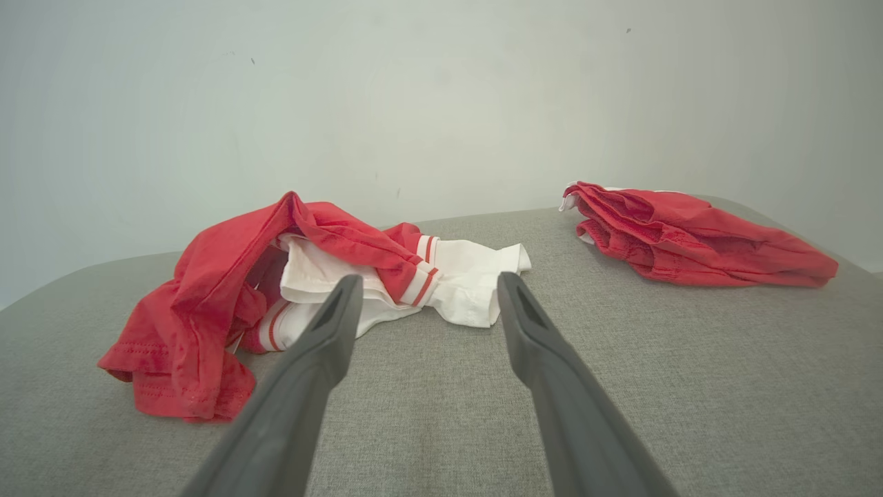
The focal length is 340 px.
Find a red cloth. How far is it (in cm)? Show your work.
Position in the image: (688, 246)
Edges: (691, 285), (705, 202)
Apparent size = √((705 − 691)² + (285 − 202)²) = 84 px
Real size ≈ 6.5 cm
Distance = focal length × real size ÷ apparent size = 340 × 6.5 ÷ 84 = 26.3 cm
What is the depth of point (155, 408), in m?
0.221
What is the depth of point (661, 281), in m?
0.274
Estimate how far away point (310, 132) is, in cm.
56.8
